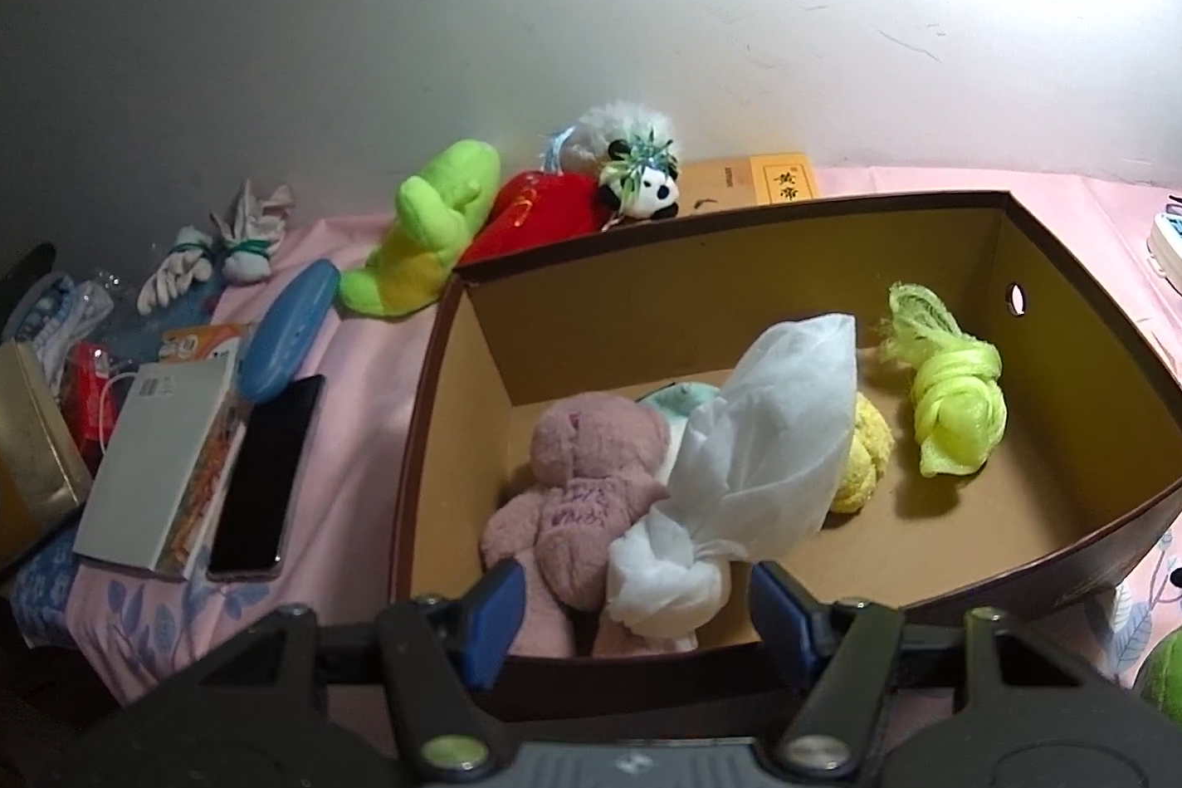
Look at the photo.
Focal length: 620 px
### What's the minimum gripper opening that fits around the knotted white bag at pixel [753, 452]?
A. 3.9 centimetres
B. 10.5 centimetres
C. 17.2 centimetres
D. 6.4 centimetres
D. 6.4 centimetres

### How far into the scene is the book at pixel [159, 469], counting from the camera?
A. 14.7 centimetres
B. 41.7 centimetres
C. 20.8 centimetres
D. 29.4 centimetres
B. 41.7 centimetres

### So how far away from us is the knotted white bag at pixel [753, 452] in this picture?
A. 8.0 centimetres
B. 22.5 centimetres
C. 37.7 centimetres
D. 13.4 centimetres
B. 22.5 centimetres

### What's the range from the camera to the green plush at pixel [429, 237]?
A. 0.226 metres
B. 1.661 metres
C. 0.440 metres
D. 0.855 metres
C. 0.440 metres

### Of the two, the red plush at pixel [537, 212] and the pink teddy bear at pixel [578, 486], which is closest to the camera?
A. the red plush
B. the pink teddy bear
B. the pink teddy bear

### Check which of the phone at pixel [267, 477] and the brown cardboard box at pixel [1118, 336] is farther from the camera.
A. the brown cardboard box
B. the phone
B. the phone

